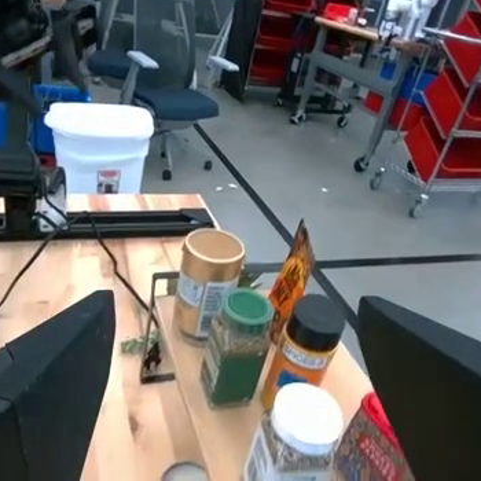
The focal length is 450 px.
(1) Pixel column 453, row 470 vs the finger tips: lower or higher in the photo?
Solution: lower
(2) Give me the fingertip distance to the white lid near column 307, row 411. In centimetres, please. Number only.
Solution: 20.7
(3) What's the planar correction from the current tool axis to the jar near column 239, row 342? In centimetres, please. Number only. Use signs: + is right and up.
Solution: [2.3, -15.1]
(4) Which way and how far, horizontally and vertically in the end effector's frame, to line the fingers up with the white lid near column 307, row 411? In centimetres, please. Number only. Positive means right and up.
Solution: [5.9, -14.9]
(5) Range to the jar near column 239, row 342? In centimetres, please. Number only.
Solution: 35.9
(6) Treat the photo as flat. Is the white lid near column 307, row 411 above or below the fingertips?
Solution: below
